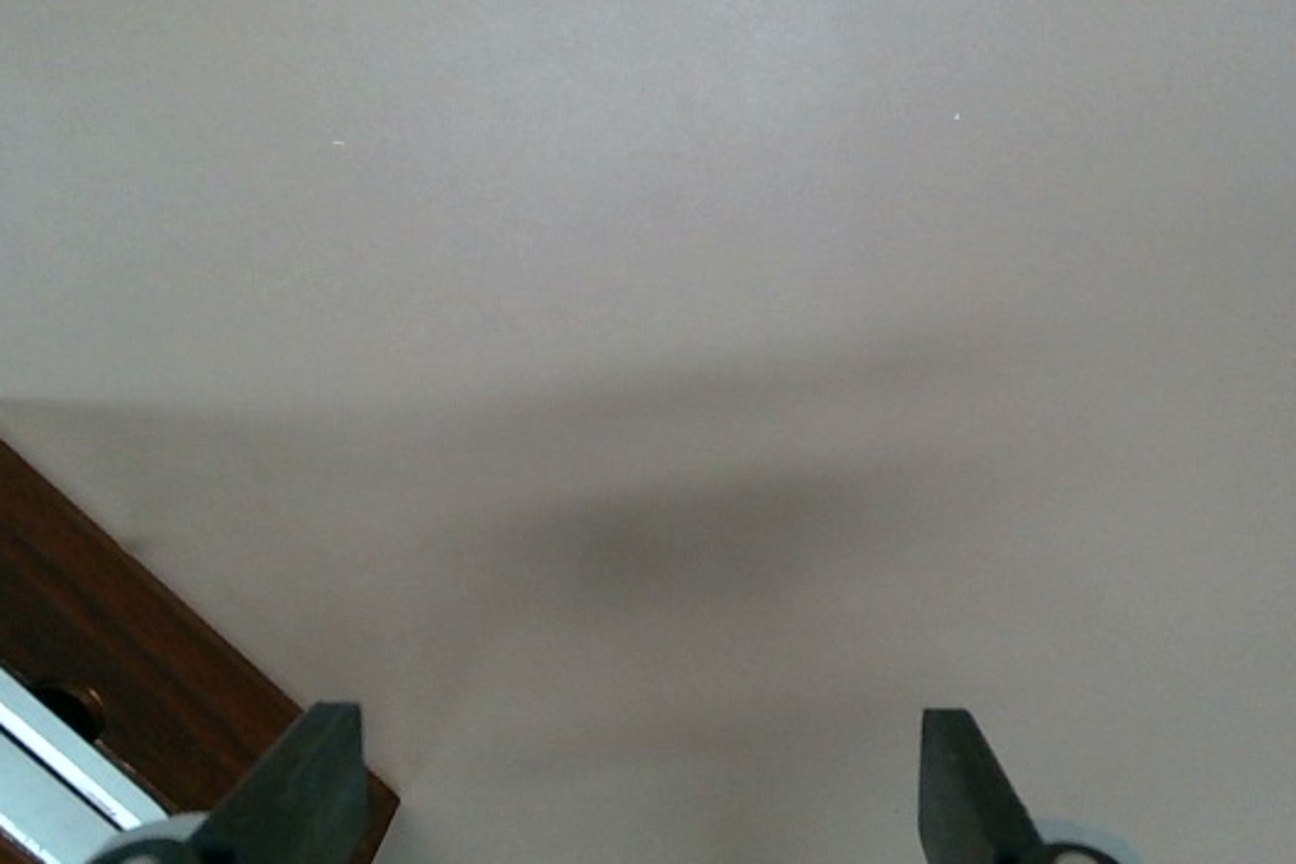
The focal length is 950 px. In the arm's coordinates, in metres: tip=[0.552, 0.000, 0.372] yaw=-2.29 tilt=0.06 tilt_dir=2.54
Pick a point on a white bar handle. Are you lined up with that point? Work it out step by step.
White bar handle: at (3, 735)
Where the gripper would land: (674, 311)
Error right in the picture ~ -0.287 m
Error up in the picture ~ -0.152 m
Picture right, in the arm's axes = (cos(yaw), sin(yaw)) = (cos(-2.29), sin(-2.29)) = (-0.659, -0.752)
Picture up, in the arm's axes = (-sin(yaw), cos(yaw)) = (0.752, -0.659)
Move = error right * picture right + error up * picture up = -0.287 * (-0.659, -0.752) + (-0.152) * (0.752, -0.659) = (0.075, 0.316) m
Target = tip + move = (0.552, 0.000) + (0.075, 0.316) = (0.627, 0.316) m
Distance to move = sqrt(0.075**2 + 0.316**2) = 0.325 m
Lined up (within 0.02 m)? 0.325 >= 0.02, so no
